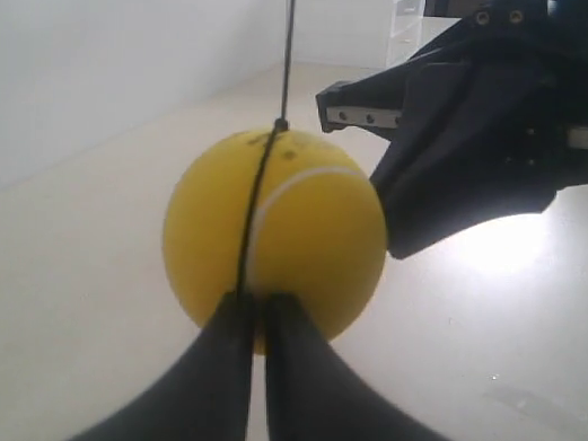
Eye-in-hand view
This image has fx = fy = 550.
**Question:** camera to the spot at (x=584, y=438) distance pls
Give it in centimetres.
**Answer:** 33.4 centimetres

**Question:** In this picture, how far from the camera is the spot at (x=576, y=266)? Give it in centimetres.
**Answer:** 49.1 centimetres

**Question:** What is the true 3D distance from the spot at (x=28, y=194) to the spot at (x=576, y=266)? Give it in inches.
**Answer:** 22.4 inches

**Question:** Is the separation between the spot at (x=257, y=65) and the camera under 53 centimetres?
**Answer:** no

